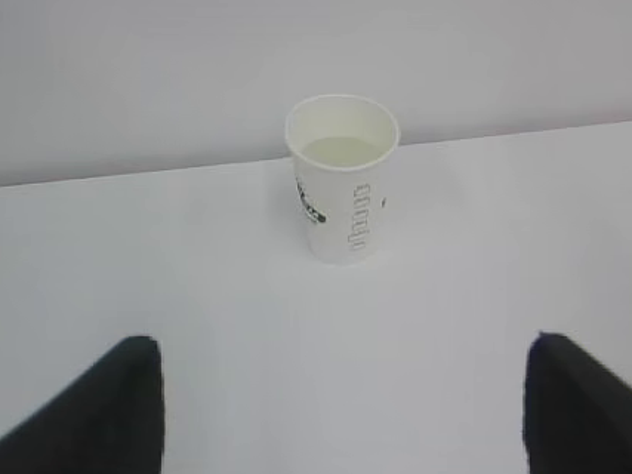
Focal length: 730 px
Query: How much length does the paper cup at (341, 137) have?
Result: 0.132 metres
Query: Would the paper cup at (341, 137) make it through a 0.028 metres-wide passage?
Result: nope
